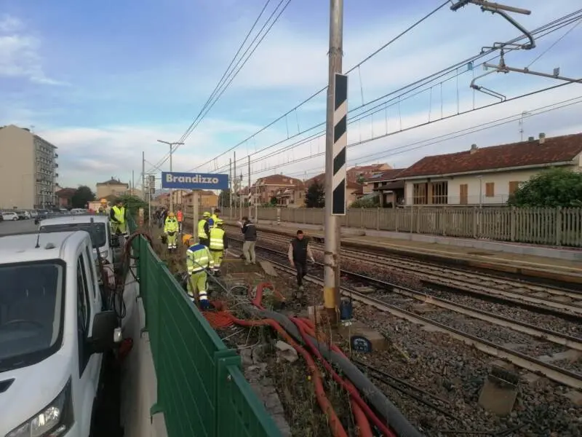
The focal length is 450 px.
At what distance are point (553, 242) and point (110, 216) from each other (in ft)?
62.8

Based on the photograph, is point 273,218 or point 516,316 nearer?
point 516,316

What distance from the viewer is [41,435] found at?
9.06 feet

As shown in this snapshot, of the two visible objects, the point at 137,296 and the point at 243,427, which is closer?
the point at 243,427

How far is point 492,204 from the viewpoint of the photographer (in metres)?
33.8

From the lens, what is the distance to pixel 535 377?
19.6 ft

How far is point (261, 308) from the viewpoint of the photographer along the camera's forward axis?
316 inches

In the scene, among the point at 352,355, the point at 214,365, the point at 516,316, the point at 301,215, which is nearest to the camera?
the point at 214,365

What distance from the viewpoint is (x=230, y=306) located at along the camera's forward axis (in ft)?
28.2

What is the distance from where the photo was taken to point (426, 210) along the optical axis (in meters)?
28.8

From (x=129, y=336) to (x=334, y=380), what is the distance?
13.0ft

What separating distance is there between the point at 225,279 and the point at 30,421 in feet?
31.1

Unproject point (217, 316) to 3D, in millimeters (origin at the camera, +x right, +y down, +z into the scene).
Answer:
(-1212, 1606, 7414)

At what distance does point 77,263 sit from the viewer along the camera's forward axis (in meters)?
4.06

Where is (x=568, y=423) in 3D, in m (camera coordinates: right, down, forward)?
(2.86, 2.11, 4.66)

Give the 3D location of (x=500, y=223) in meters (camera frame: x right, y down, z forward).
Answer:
(10.79, 0.28, 23.22)

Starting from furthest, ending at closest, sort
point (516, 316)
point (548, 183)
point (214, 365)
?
point (548, 183)
point (516, 316)
point (214, 365)

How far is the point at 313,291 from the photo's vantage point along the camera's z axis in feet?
38.8

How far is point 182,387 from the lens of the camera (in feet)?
10.3

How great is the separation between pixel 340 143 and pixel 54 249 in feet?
16.1

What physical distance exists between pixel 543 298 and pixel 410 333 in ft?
16.3

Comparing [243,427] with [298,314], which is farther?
[298,314]

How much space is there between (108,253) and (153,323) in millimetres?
6568
